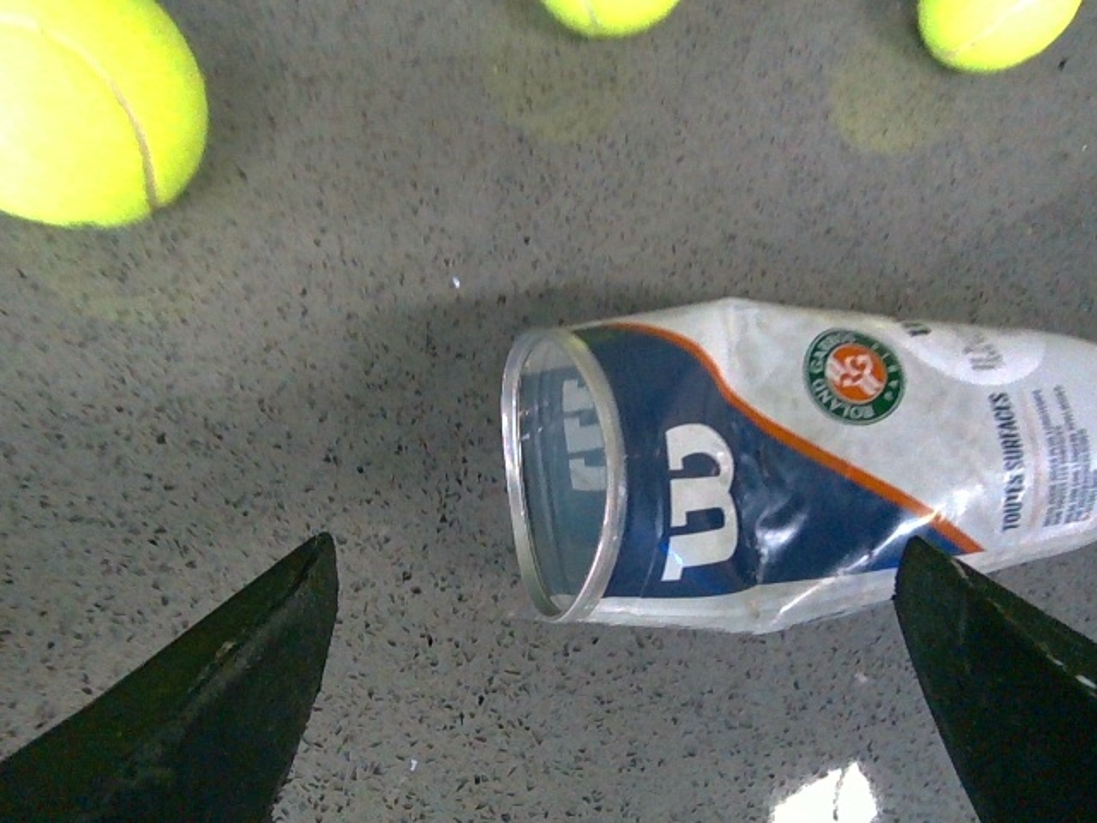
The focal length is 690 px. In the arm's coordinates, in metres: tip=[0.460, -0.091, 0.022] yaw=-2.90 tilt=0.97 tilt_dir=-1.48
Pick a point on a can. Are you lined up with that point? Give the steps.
Can: pixel (729, 463)
Where the gripper would land if lowered straight down: (485, 646)
Error right in the picture ≈ 0.049 m
Error up in the picture ≈ 0.039 m
Picture right, in the arm's axes = (cos(yaw), sin(yaw)) = (cos(-2.90), sin(-2.90)) = (-0.971, -0.239)
Picture up, in the arm's axes = (-sin(yaw), cos(yaw)) = (0.239, -0.971)
Move = error right × picture right + error up × picture up = 0.049 × (-0.971, -0.239) + 0.039 × (0.239, -0.971) = (-0.038, -0.050) m
New position = tip + move = (0.460, -0.091) + (-0.038, -0.050) = (0.422, -0.141) m
Length of the move = √((-0.038)² + (-0.050)²) = 0.063 m
Lined up (within 0.02 m)? 0.063 ≥ 0.02, so no
